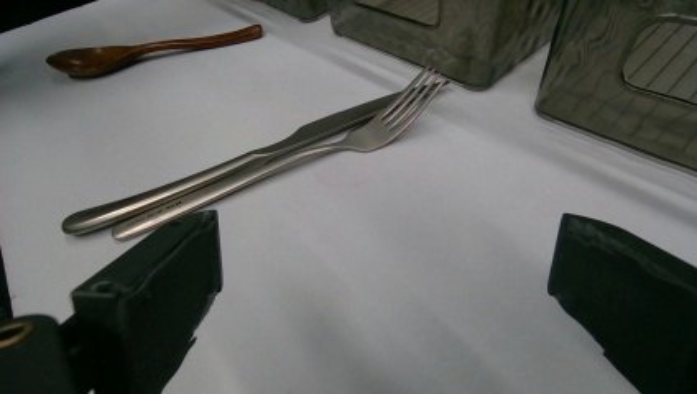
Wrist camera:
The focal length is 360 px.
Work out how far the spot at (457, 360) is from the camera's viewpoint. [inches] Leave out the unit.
4.9
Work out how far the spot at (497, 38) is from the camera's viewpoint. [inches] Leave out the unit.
7.8
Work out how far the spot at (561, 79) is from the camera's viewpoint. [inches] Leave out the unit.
7.0
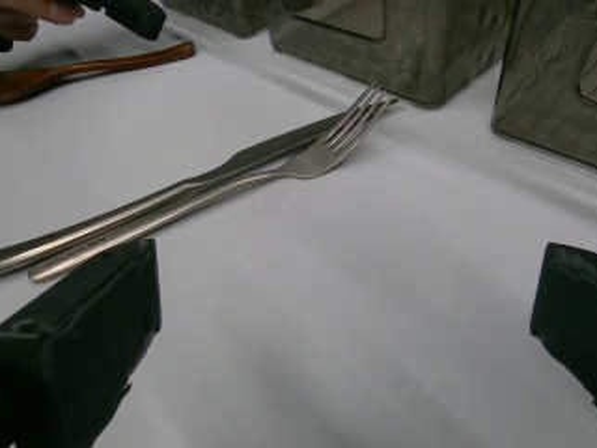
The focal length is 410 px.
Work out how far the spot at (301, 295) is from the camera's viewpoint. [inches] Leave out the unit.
6.4
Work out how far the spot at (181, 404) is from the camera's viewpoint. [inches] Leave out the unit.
5.7
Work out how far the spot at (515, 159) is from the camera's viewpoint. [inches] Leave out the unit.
7.4
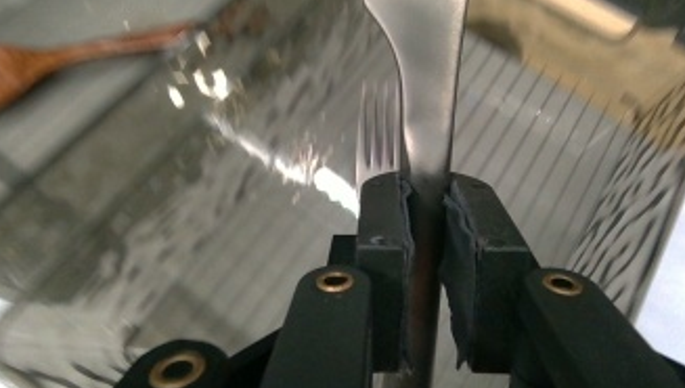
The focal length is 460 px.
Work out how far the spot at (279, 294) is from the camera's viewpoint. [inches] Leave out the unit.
8.2
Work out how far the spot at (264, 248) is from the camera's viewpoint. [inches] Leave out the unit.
8.5
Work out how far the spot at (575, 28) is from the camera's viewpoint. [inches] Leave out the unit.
9.0
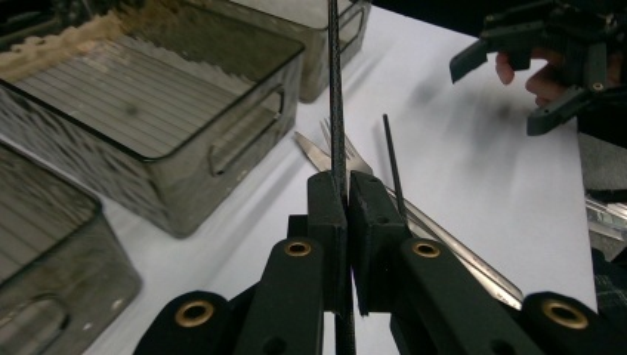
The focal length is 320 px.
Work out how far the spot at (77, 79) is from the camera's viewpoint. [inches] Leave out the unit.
12.0
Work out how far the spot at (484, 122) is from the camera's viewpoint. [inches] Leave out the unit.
13.3
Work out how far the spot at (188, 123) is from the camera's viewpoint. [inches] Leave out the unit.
11.2
